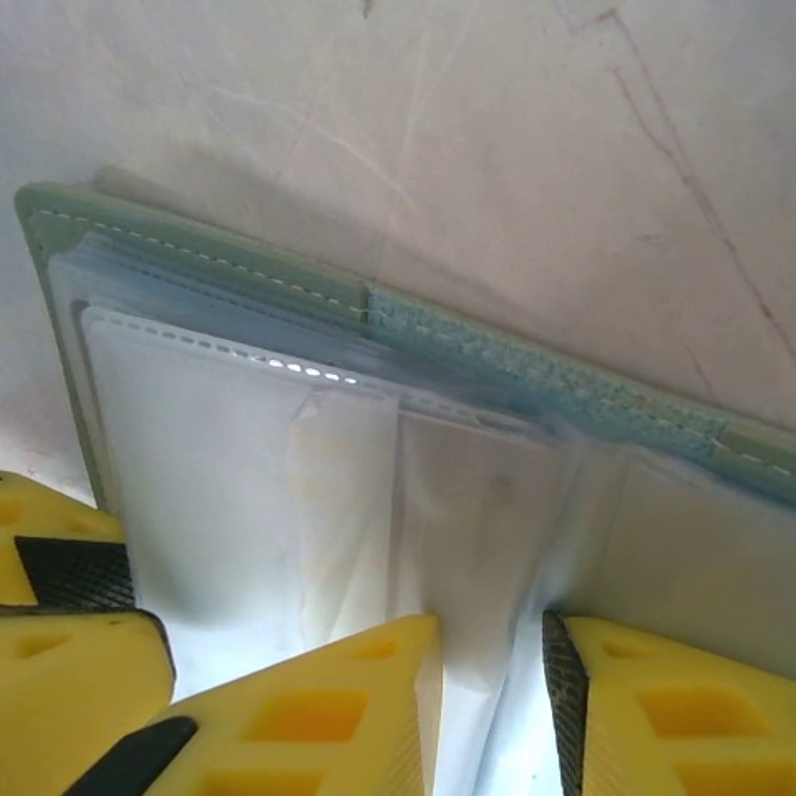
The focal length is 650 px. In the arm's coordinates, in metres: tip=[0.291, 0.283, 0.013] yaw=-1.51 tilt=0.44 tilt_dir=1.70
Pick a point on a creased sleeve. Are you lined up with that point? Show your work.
Creased sleeve: pixel (486, 499)
Going straight down, the gripper lands at: (503, 646)
Offset right in the picture ≈ -0.001 m
Offset up in the picture ≈ 0.025 m
Picture right, in the arm's axes = (cos(yaw), sin(yaw)) = (cos(-1.51), sin(-1.51)) = (0.061, -0.998)
Picture up, in the arm's axes = (-sin(yaw), cos(yaw)) = (0.998, 0.061)
Move = offset right × picture right + offset up × picture up = -0.001 × (0.061, -0.998) + 0.025 × (0.998, 0.061) = (0.025, 0.003) m
Target = tip + move = (0.291, 0.283) + (0.025, 0.003) = (0.316, 0.286) m
Length of the move = √(0.025² + 0.003²) = 0.025 m
Lined up (within 0.02 m)? 0.025 ≥ 0.02, so no
